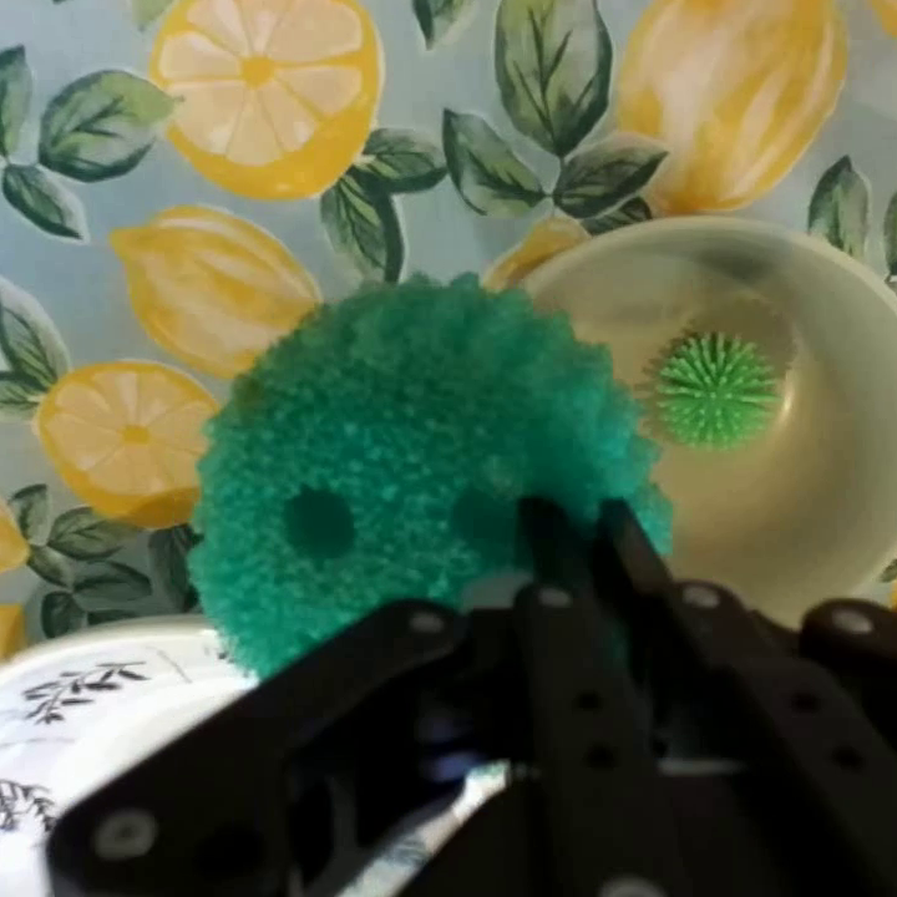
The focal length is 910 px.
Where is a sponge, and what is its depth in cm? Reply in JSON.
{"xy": [388, 424], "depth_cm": 16.5}
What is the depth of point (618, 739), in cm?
9.0
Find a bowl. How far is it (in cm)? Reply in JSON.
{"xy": [862, 412], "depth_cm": 30.5}
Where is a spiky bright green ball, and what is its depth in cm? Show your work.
Position in the image: (714, 393)
Endpoints: (653, 391), (778, 391)
Apparent size = 778 − 653 = 125 px
True size ≈ 4.3 cm
Distance = focal length × true size ÷ apparent size = 910 × 4.3 ÷ 125 = 31.3 cm
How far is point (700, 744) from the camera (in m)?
0.109
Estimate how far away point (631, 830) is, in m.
0.076
